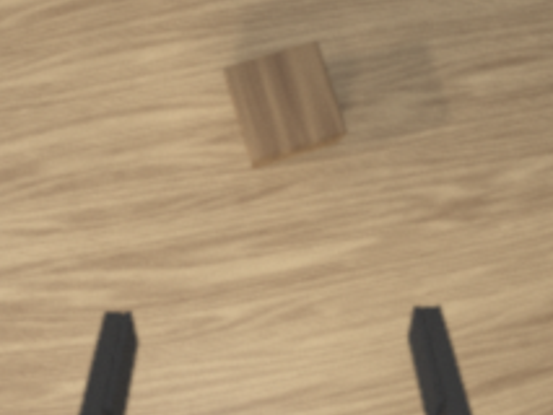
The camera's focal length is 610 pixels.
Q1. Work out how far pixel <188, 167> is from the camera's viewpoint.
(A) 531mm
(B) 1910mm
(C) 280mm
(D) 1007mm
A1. (C)

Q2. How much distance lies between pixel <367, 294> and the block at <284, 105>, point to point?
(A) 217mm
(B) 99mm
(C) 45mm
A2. (B)

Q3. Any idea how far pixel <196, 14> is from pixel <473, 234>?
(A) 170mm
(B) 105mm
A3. (A)

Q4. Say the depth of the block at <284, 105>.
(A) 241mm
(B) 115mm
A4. (A)

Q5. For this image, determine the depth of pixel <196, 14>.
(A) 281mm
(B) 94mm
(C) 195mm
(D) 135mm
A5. (A)

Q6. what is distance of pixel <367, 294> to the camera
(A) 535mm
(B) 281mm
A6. (B)

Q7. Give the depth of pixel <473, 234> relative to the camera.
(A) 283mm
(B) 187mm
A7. (A)

